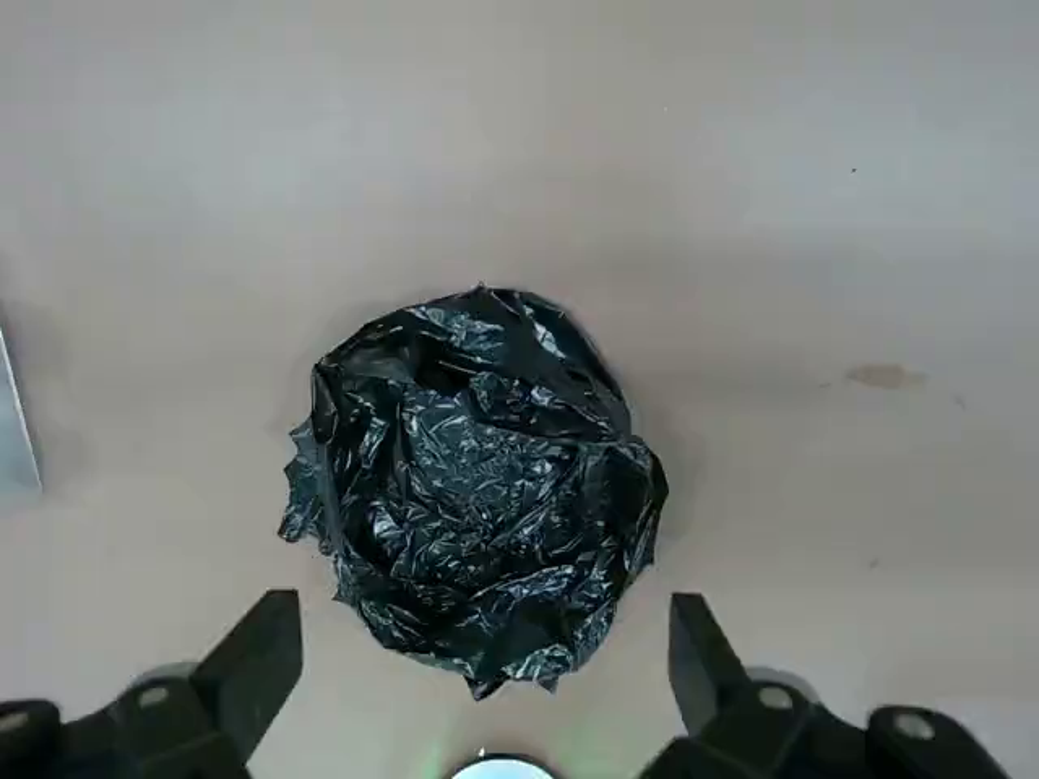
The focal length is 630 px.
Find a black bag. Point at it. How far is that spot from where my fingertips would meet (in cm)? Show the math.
Where the fingertips would meet: pixel (489, 603), depth ~ 15.6 cm
Black bag: pixel (478, 490), depth ~ 60.8 cm
Forward = object depth - fingertip depth = 60.8 - 15.6 = 45.2 cm
Right of the fingertips ~ -3.4 cm
Down from the fingertips ~ 3.8 cm
Total distance = sqrt(forward**2 + right**2 + down**2) = sqrt(45.2**2 + (-3.4)**2 + 3.8**2) = 45.5 cm
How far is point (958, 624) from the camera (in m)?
0.679
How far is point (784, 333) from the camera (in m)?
0.577
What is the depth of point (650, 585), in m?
0.653
